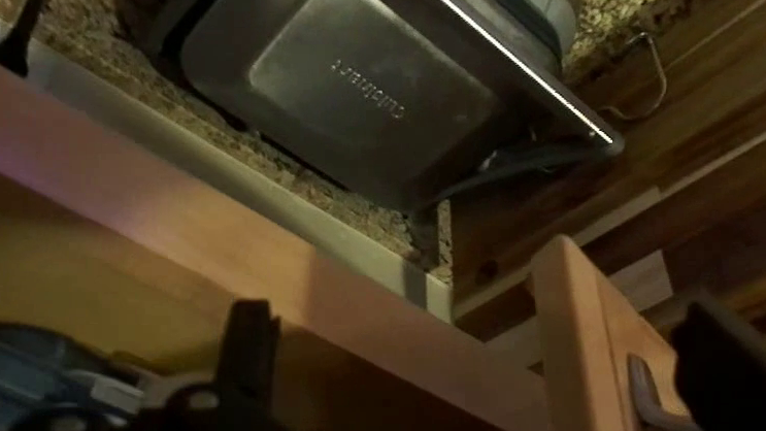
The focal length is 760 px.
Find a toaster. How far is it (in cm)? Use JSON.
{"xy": [367, 23], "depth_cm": 59.0}
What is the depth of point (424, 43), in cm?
59.7
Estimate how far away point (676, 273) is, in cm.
58.7
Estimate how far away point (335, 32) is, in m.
0.600
